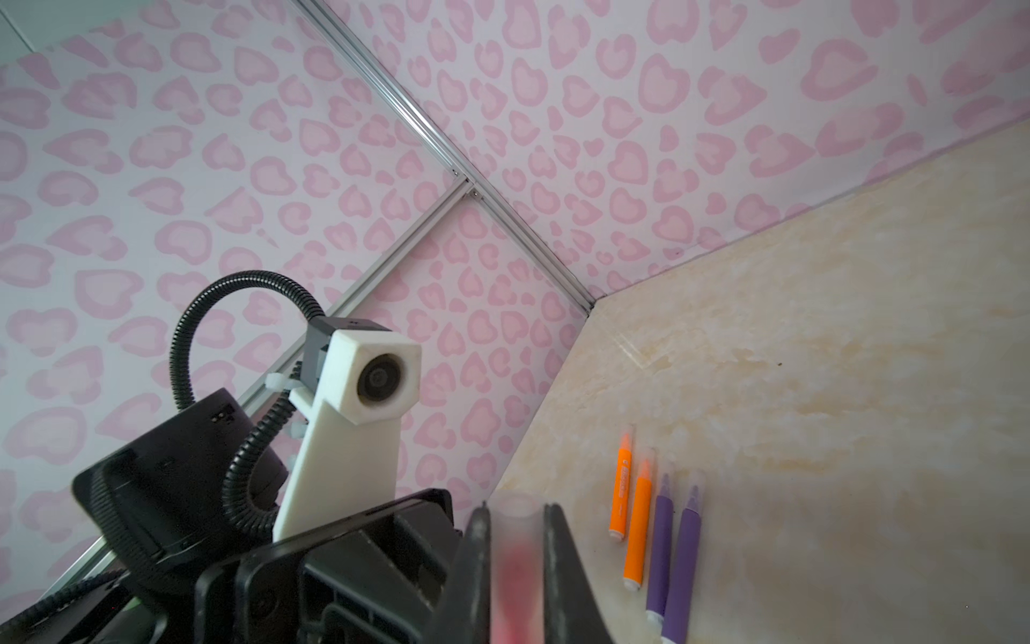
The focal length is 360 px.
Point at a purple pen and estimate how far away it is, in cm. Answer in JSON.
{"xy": [681, 584], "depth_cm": 28.5}
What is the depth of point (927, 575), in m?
0.201
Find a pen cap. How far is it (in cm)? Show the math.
Location: (695, 479)
Edges: (692, 510), (697, 469)
Size in the image = √((697 - 692)² + (510 - 469)²) = 41 px
True size ≈ 3.9 cm
Depth = focal length · true size / size in the image = 360 · 3.9 / 41 = 34.2 cm
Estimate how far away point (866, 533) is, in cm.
23.1
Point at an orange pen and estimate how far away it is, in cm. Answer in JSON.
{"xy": [641, 497], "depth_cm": 36.9}
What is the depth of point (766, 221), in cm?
55.3
